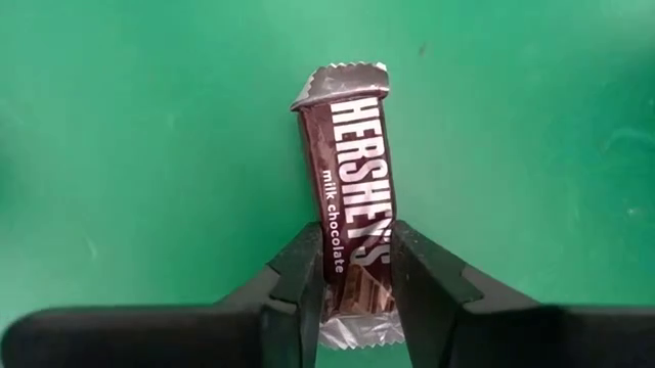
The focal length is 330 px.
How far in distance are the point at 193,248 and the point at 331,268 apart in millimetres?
53

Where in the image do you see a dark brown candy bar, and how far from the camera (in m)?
[348, 175], 0.094 m

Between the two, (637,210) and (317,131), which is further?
(637,210)

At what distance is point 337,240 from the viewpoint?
0.095m

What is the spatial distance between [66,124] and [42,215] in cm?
3.3

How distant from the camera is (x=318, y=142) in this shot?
3.70 inches

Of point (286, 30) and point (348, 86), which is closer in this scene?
point (348, 86)

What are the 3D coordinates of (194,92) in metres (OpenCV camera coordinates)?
(-0.048, -0.033, 0.121)

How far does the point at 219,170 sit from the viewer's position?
0.395ft

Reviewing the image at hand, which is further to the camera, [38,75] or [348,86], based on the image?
[38,75]

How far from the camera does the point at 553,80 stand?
13.3 cm

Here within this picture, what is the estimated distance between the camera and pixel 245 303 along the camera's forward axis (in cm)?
5.8

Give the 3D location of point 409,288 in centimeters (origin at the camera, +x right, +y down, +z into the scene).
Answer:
(2.2, 2.7, 8.6)

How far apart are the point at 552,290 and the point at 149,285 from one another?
0.493 feet

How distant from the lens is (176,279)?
117 millimetres

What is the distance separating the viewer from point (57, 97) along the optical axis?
11.7 cm

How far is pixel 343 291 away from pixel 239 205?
0.161 feet

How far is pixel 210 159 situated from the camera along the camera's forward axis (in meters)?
0.120
